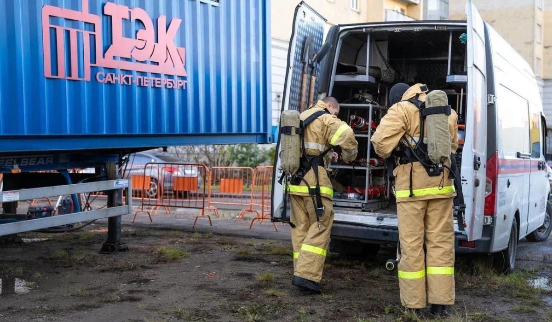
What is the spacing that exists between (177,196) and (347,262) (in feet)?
15.3

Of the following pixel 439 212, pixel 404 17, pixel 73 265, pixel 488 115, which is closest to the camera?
pixel 439 212

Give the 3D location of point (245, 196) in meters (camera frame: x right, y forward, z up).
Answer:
(-0.56, 11.70, -0.65)

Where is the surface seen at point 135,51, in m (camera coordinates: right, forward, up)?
(-1.50, 6.68, 1.17)

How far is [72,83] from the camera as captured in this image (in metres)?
6.04

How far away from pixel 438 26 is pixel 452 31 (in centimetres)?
30

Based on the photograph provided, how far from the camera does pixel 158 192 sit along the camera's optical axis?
36.6ft

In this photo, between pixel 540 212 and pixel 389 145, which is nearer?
pixel 389 145

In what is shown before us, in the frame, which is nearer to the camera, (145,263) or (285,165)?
(285,165)

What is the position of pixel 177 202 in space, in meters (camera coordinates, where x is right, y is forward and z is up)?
(-1.78, 11.30, -0.75)

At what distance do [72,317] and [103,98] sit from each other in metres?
2.33

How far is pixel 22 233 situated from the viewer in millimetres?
9695

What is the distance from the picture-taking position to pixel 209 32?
7.78m

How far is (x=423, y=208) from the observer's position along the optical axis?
5043 millimetres

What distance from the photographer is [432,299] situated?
16.2 feet

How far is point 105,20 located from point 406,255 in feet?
12.3

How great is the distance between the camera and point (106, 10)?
6.31 m

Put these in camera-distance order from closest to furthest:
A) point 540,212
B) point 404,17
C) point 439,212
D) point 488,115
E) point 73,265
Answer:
1. point 439,212
2. point 488,115
3. point 73,265
4. point 540,212
5. point 404,17

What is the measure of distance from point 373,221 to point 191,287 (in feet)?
6.22

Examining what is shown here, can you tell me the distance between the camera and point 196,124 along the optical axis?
7.64 metres

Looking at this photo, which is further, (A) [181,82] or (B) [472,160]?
(A) [181,82]

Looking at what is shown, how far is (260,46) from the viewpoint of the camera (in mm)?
8773

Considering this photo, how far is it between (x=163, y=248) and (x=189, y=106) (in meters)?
1.85
